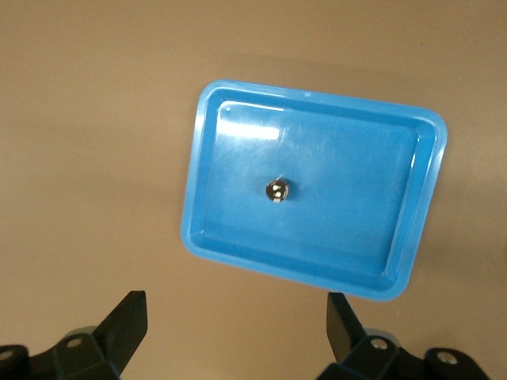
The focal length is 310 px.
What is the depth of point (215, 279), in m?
0.502
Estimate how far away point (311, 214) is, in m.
0.456
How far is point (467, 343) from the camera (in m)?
0.442
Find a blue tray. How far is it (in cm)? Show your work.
Position in the image: (356, 161)
Edge pixels: (190, 162), (427, 209)
Apparent size = √((427 - 190)² + (209 - 162)²) = 242 px
True size ≈ 33.2 cm
Distance = focal length × true size / apparent size = 310 × 33.2 / 242 = 42.5 cm
